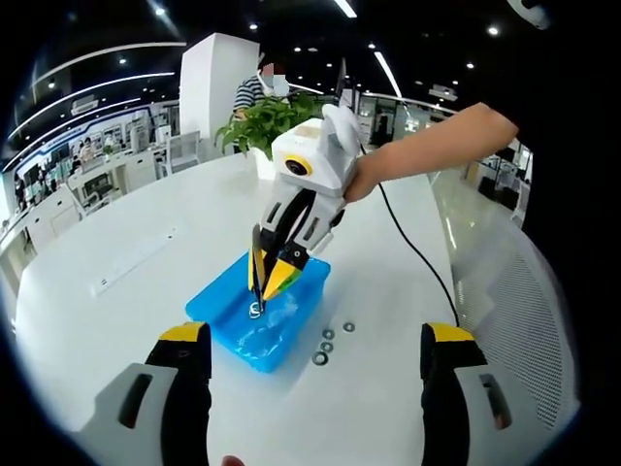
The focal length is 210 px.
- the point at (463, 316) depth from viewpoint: 27.1 cm.
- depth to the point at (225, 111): 256.2 cm.
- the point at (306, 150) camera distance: 16.0 cm.
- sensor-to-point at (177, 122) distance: 386.7 cm.
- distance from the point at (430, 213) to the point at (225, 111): 321.9 cm.
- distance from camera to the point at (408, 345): 22.3 cm.
